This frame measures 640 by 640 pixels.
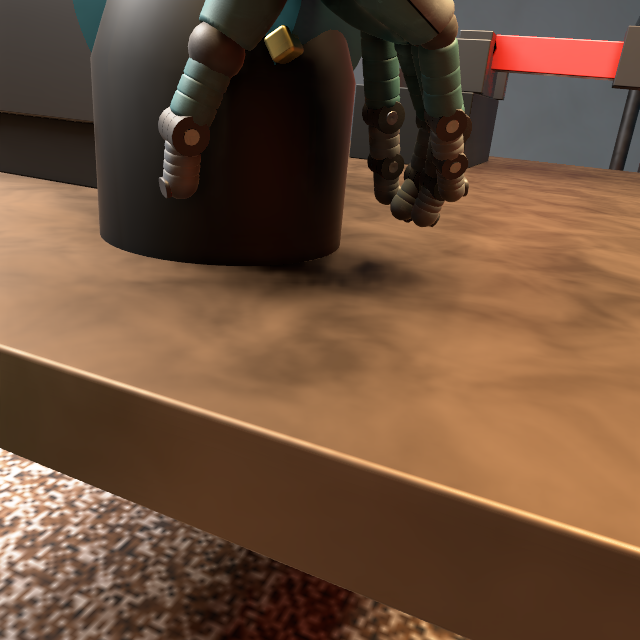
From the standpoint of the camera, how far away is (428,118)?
0.236m

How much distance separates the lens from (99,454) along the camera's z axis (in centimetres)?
17.2

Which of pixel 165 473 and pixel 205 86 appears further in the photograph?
pixel 205 86

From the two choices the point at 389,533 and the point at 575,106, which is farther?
the point at 575,106

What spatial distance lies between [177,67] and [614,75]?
2.665 ft

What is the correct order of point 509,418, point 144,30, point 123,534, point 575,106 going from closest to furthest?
point 509,418, point 144,30, point 123,534, point 575,106

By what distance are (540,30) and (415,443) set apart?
10.882 feet

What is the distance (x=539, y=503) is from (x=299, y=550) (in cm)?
6.3

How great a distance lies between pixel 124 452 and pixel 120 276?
106 mm

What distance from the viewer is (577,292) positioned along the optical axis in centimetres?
28.8

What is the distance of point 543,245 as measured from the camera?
39.1 centimetres

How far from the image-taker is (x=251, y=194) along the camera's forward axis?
27.1 centimetres

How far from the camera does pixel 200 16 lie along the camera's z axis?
8.79 inches

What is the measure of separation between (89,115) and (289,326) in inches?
12.02

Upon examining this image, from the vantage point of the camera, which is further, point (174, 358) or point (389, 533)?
point (174, 358)

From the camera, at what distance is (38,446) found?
0.183 metres

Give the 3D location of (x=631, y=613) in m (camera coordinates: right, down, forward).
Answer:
(0.065, 0.061, 0.119)

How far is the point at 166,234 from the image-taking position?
27.6cm

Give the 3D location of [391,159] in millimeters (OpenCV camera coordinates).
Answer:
(37, -82, 292)

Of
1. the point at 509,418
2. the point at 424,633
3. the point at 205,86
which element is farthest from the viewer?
the point at 424,633

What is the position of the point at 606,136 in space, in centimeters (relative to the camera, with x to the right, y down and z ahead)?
(146.1, -93.6, 291.6)

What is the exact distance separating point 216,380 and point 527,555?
0.093 meters

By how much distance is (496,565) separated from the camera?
12.8 cm
